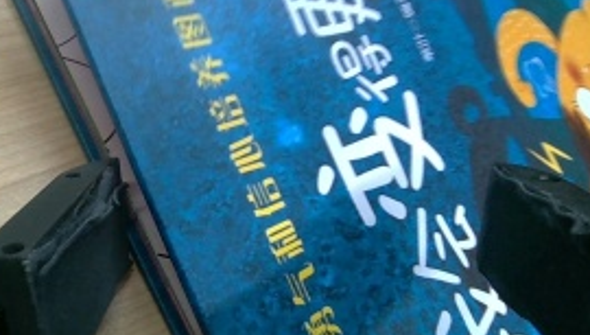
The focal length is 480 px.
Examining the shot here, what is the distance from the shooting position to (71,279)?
0.065 metres

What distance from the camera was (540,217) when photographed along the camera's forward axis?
7.9cm

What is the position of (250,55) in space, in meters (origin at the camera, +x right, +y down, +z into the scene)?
(-0.011, -0.026, 0.110)

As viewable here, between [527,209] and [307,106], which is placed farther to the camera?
[307,106]

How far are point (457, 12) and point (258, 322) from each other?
134 mm

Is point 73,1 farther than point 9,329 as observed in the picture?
Yes

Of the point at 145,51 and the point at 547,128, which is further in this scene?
the point at 547,128

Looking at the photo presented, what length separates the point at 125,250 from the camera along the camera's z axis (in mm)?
87

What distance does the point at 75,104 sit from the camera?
9.9cm

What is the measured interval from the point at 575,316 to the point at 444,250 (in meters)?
0.049

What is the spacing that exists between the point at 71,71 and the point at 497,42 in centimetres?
14.7

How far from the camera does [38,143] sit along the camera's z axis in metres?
0.102

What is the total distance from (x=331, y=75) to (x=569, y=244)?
0.069 metres

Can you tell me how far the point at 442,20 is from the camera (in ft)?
0.544

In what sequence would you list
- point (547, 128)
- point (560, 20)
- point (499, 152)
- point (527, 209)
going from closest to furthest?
point (527, 209) → point (499, 152) → point (547, 128) → point (560, 20)

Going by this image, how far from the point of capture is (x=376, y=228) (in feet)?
0.365

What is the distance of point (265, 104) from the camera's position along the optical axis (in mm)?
106

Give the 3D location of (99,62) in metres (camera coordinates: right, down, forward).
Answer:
(-0.039, -0.021, 0.092)

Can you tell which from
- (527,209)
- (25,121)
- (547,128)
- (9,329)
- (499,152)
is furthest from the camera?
(547,128)

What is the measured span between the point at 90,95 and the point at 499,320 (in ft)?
0.359

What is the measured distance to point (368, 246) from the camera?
10.7 cm

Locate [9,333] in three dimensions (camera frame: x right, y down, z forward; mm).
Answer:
(-37, 22, 58)
